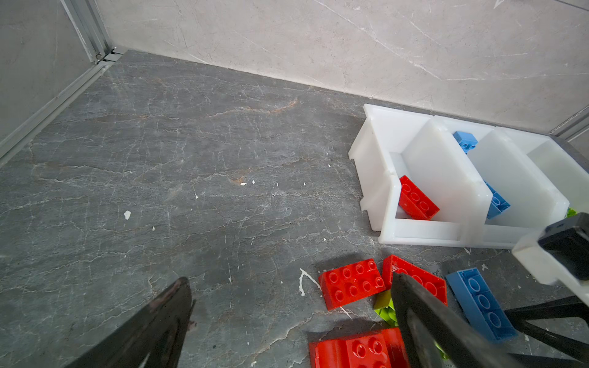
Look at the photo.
Of the spot at (259, 307) and the spot at (65, 113), which is a longer way from the camera?
the spot at (65, 113)
What's the depth of the spot at (461, 308) in this frame? Roughly is fine.
about 24 cm
How much more remote from the camera is the red lego seen at (417, 198) than the spot at (185, 320)? Roughly is fine.
about 20 cm
Which has the larger depth value, the spot at (502, 278) or the spot at (289, 66)?
the spot at (289, 66)
What's the z-distance of the spot at (104, 20) from the camera? Roughly is fine.
about 40 cm
